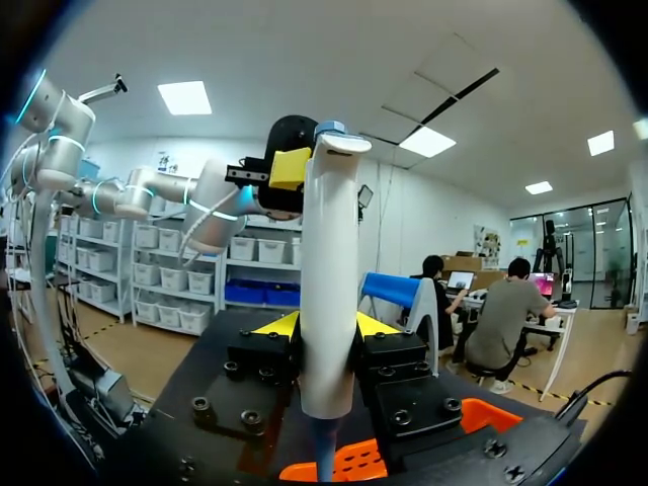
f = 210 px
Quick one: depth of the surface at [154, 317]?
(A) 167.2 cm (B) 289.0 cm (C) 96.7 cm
A

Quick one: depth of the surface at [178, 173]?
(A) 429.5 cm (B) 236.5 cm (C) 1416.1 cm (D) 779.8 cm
B

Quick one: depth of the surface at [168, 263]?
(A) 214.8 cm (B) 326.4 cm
A

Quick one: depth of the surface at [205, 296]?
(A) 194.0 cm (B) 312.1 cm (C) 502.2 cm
A

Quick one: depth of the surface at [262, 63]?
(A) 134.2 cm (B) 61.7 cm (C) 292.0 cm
A

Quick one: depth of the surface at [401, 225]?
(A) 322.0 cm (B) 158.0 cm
A

